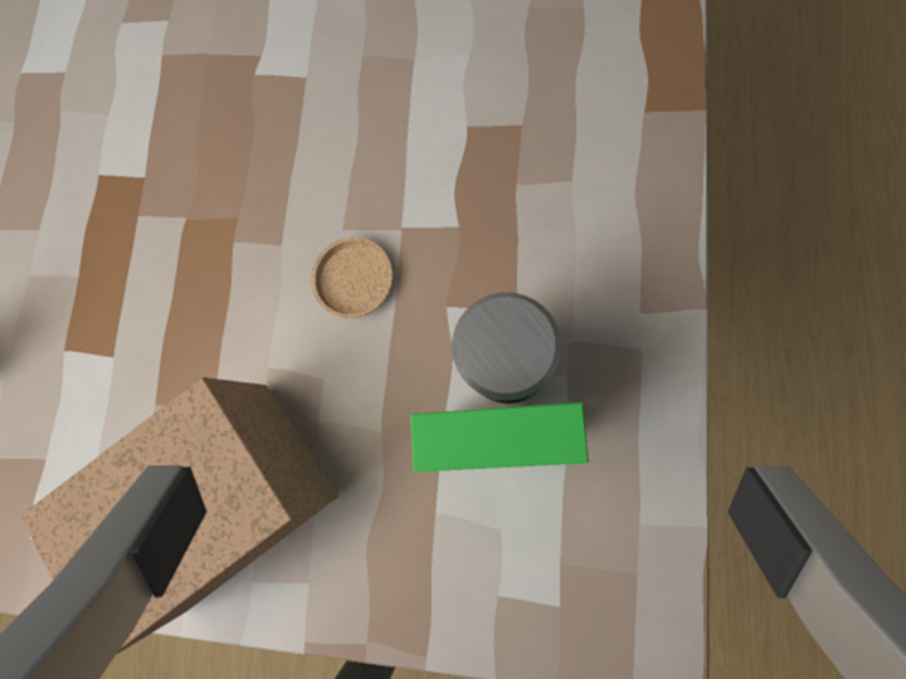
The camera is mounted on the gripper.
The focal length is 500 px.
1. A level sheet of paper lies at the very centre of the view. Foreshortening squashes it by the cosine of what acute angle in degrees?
11°.
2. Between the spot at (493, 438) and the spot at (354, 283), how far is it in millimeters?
235 mm.
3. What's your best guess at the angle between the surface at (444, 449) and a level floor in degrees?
0°.
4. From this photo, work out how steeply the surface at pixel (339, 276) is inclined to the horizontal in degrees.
0°.
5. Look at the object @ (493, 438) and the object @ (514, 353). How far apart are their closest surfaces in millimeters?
5 mm.
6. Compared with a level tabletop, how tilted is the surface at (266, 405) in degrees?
90°.
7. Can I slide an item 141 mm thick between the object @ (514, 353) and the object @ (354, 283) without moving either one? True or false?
False.
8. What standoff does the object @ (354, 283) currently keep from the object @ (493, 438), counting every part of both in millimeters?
107 mm.
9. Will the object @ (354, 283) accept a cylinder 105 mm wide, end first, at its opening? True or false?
False.
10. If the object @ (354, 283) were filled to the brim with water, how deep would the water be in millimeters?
9 mm.
